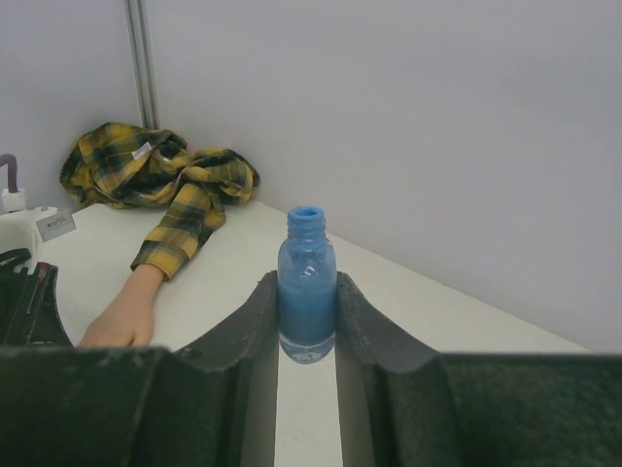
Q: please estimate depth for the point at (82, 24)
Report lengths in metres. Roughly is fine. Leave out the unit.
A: 0.70
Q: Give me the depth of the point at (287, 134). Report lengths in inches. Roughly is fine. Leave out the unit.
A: 29
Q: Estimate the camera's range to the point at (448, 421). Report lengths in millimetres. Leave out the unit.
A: 36
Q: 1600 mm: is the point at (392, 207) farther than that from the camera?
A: no
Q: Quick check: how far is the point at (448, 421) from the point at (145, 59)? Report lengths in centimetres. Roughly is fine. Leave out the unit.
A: 96
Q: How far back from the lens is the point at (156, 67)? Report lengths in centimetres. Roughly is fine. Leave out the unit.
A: 83
